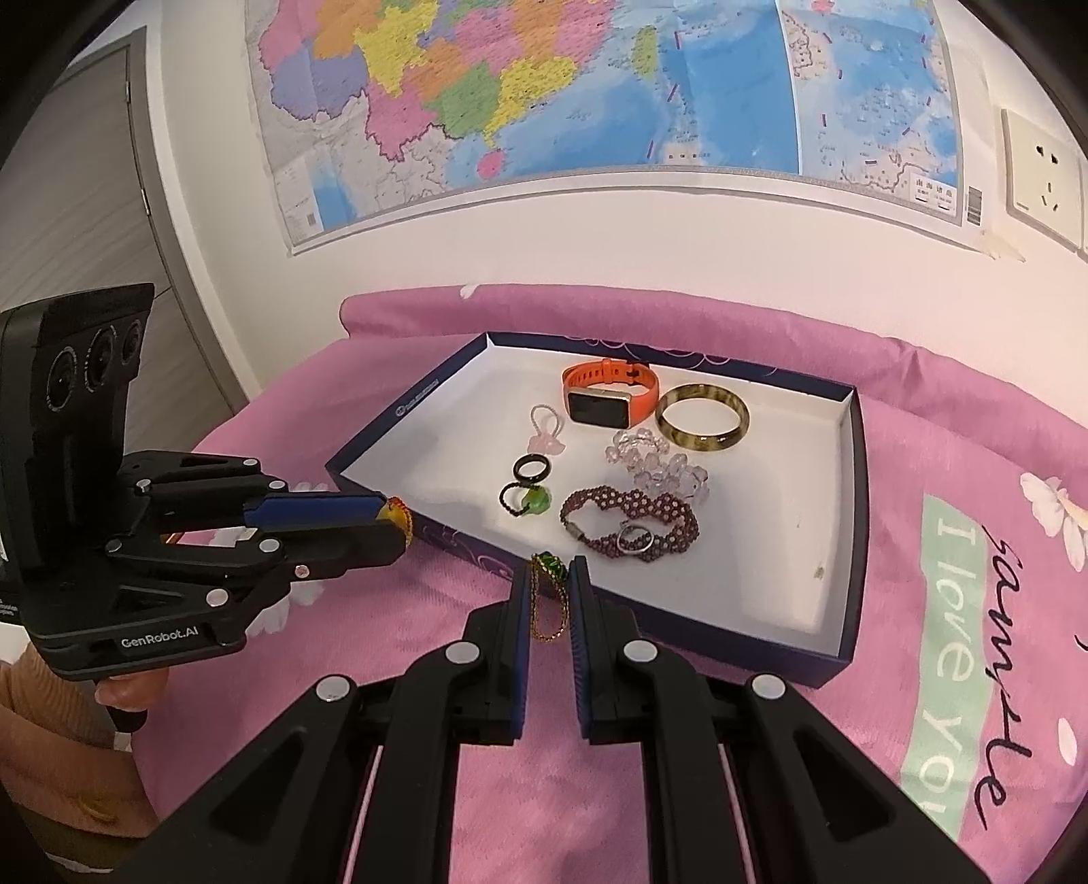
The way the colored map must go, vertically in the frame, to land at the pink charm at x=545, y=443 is down.
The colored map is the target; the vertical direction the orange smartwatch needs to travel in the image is up.
